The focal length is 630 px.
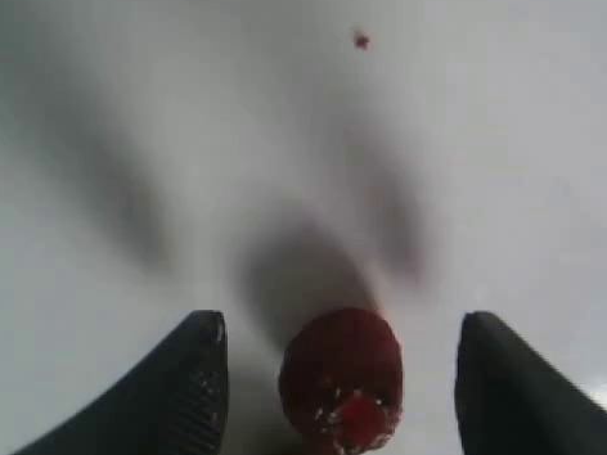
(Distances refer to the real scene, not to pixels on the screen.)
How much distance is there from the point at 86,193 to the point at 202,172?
0.025 meters

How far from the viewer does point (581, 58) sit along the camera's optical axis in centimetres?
11.8

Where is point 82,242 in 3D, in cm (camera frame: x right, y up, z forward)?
(-4.7, -0.3, 13.9)

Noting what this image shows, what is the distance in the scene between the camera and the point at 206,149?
0.130 meters

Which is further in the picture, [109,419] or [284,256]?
[284,256]

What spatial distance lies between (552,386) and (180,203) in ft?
0.263

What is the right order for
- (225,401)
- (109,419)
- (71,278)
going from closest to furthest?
1. (109,419)
2. (225,401)
3. (71,278)

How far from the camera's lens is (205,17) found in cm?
12.0

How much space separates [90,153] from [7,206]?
0.071ft

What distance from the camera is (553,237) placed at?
131 mm

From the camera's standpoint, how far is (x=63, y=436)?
0.261 feet

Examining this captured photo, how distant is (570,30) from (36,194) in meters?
0.112

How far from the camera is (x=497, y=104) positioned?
12.3 cm

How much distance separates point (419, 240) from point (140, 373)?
6.4 cm

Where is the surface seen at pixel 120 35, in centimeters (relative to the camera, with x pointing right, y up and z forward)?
(-3.5, 3.7, 12.3)

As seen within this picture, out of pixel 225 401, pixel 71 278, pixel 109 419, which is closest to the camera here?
pixel 109 419

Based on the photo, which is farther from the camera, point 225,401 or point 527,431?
point 225,401

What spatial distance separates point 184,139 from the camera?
0.424 ft

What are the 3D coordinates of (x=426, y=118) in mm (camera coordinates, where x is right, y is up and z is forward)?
(25, 22, 124)

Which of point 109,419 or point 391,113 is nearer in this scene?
point 109,419

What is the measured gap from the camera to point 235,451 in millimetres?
155

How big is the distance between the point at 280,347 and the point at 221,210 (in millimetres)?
34

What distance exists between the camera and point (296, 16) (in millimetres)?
119
